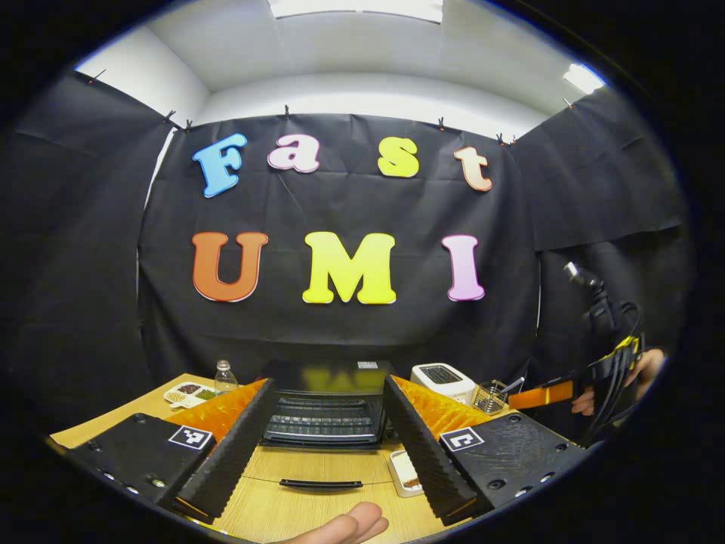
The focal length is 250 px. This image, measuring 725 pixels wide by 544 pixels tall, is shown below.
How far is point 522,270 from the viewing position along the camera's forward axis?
0.857 m

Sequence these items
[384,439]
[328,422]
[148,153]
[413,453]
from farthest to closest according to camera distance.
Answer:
1. [148,153]
2. [328,422]
3. [384,439]
4. [413,453]

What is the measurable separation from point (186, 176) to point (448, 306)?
3.913 ft

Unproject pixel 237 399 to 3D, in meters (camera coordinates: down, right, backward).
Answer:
(0.077, -0.064, -0.099)

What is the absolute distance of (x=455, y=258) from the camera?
867 millimetres

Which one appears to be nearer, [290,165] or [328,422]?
[328,422]

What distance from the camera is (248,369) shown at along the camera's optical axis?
2.326ft

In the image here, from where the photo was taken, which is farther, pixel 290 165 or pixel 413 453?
pixel 290 165

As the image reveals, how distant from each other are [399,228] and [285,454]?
2.842 ft

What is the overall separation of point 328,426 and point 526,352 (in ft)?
2.864

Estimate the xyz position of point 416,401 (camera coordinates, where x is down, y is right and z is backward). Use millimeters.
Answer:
(75, 30, -107)

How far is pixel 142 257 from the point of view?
0.624m

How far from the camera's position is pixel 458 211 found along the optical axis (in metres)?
0.911

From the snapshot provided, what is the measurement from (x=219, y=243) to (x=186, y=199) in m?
0.271

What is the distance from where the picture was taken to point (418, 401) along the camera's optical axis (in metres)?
0.107

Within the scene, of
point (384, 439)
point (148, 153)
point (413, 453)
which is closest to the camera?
point (413, 453)

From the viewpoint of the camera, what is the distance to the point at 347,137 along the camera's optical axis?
35.01 inches

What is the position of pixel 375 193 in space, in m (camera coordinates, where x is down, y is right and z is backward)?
(-0.343, 0.059, -0.892)

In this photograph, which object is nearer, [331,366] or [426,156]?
[331,366]

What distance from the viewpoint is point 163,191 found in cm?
67.7

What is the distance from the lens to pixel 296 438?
37.3 centimetres

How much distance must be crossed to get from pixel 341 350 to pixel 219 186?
2.774 feet

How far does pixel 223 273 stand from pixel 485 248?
0.981 m
